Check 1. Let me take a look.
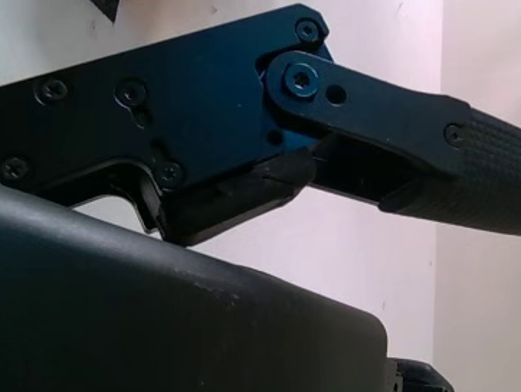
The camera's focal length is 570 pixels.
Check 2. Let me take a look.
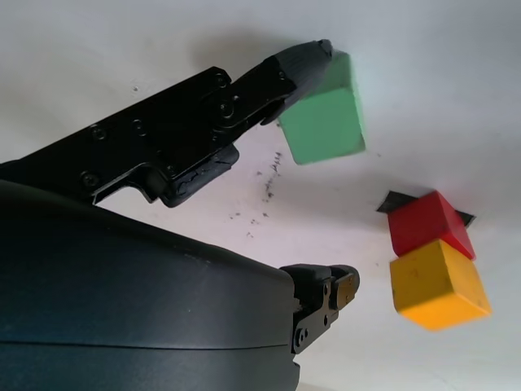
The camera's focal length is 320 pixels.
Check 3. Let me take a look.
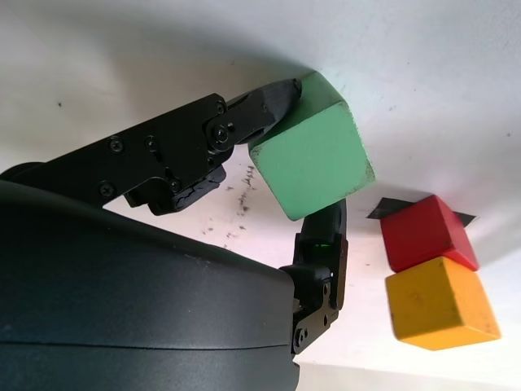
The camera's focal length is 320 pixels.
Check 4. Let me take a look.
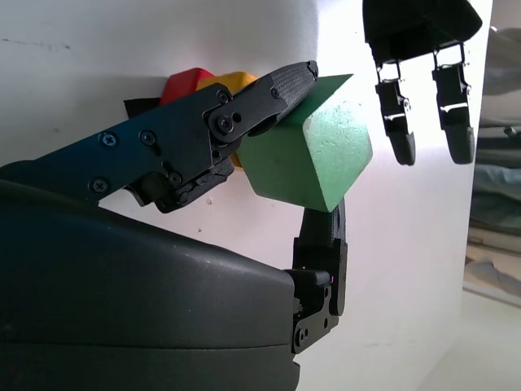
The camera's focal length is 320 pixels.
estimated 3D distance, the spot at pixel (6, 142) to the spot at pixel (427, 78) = 19.9 in.
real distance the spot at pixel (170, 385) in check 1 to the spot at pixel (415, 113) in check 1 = 2.2 in.
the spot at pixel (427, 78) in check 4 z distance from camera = 18.6 in.
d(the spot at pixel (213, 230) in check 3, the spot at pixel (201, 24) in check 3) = 7.2 in.
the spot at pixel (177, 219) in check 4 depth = 9.9 in.
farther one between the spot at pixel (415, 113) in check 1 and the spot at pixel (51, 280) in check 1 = The spot at pixel (415, 113) in check 1.
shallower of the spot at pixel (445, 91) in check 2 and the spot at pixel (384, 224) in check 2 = The spot at pixel (445, 91) in check 2.
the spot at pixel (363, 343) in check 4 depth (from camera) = 17.8 in.
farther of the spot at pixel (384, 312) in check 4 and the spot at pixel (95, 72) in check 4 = The spot at pixel (384, 312) in check 4.
